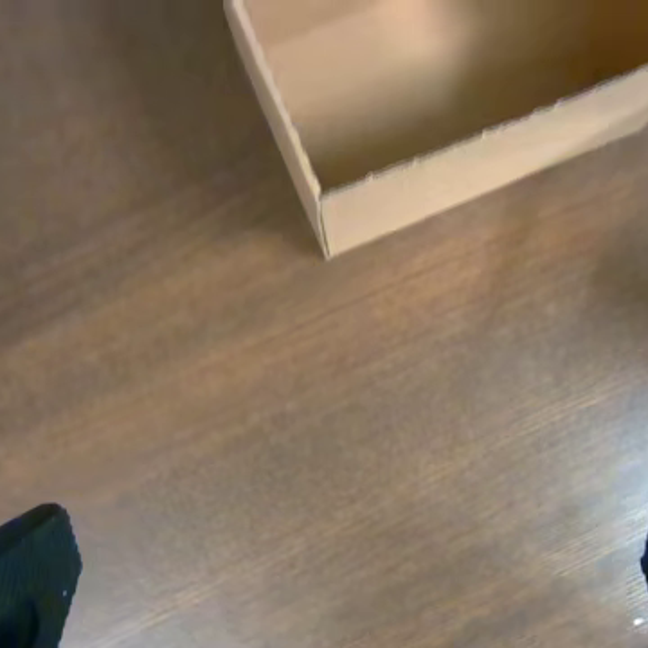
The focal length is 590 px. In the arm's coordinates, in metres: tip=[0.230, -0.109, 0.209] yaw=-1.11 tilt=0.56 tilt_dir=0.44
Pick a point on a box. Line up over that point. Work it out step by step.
Box: at (432, 98)
Spot straight below the gripper: (360, 431)
Error right in the image ≈ 0.040 m
Error up in the image ≈ 0.189 m
Image right, in the arm's axes = (cos(yaw), sin(yaw)) = (cos(-1.11), sin(-1.11)) = (0.445, -0.896)
Image up, in the arm's axes = (-sin(yaw), cos(yaw)) = (0.896, 0.445)
Move = error right × image right + error up × image up = 0.040 × (0.445, -0.896) + 0.189 × (0.896, 0.445) = (0.187, 0.048) m
Goal = tip + move = (0.230, -0.109) + (0.187, 0.048) = (0.417, -0.061) m
Distance to move = √(0.187² + 0.048²) = 0.193 m
Lined up already (within 0.02 m)? 0.193 ≥ 0.02, so no
